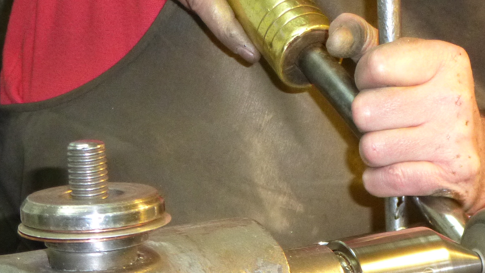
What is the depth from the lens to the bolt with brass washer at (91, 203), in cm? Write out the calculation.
Opposite edges: (102, 142), (21, 236)
Actual span across the line of sight: about 5.2 cm
Span in pixels = sqrt((102 - 21)^2 + (236 - 142)^2) = 124 px
Focal length: about 1830 px
Distance from the camera = focal length * actual span / span in pixels = 1830 * 5.2 / 124 = 76.7 cm
